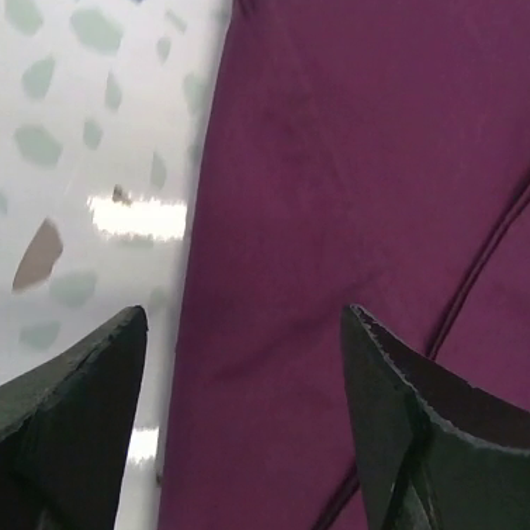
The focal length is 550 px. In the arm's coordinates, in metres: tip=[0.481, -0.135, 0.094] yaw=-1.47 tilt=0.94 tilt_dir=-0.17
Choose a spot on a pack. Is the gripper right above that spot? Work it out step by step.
Pack: pixel (406, 162)
Where the gripper would land: (187, 292)
Offset right in the image ≈ 0.103 m
Offset up in the image ≈ 0.059 m
Image right, in the arm's axes = (cos(yaw), sin(yaw)) = (cos(-1.47), sin(-1.47)) = (0.101, -0.995)
Image up, in the arm's axes = (-sin(yaw), cos(yaw)) = (0.995, 0.101)
Move = offset right * image right + offset up * image up = 0.103 * (0.101, -0.995) + 0.059 * (0.995, 0.101) = (0.069, -0.097) m
Target = tip + move = (0.481, -0.135) + (0.069, -0.097) = (0.550, -0.232) m
Length of the move = sqrt(0.069^2 + (-0.097)^2) = 0.119 m
Lined up (within 0.02 m)? 0.119 >= 0.02, so no
